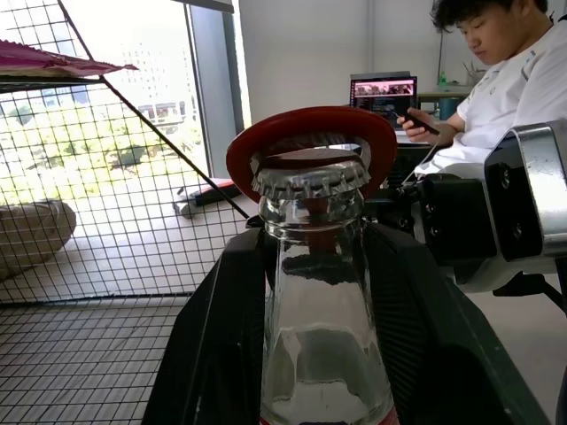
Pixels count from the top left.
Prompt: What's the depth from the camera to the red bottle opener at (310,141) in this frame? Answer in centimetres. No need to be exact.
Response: 8 cm.

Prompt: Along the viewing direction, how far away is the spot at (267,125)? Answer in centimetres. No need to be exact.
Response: 8 cm.

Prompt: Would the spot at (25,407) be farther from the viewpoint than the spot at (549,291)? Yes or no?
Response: Yes.

